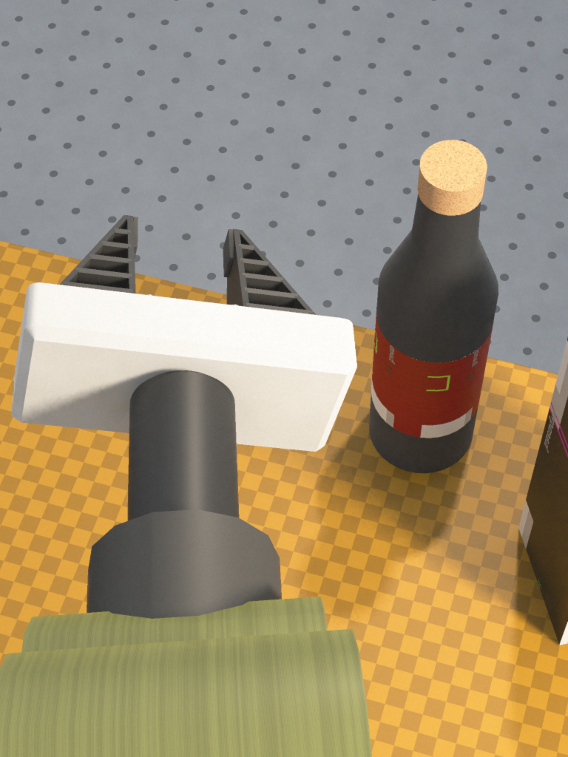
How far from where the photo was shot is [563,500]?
2.440 ft

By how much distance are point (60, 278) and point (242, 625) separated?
488mm

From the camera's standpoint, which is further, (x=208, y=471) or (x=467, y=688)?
(x=467, y=688)

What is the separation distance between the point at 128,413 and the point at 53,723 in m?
0.23

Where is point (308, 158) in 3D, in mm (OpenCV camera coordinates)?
(34, -313, 2177)

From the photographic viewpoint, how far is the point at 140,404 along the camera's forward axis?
1.899 feet

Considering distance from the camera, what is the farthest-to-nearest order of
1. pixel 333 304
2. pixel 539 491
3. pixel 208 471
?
pixel 333 304
pixel 539 491
pixel 208 471

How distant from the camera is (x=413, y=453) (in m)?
0.85

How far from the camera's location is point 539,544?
805mm

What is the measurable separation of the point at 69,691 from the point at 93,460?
1.557 feet

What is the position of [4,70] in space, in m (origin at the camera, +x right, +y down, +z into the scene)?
(-0.416, -0.458, 2.276)

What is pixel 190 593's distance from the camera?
0.50 meters

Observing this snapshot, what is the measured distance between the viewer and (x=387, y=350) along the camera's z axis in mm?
780

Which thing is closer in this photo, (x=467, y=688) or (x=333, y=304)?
(x=467, y=688)

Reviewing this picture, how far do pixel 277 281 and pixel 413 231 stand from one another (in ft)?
0.38

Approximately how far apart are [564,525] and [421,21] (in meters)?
1.69

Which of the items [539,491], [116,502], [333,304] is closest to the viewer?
[539,491]

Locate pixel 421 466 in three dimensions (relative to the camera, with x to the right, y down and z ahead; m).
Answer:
(0.077, 0.050, 0.857)

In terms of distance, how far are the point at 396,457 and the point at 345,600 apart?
88mm

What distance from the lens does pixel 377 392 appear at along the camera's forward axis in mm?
824

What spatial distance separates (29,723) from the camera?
39.1 centimetres

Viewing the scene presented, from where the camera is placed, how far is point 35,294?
576mm
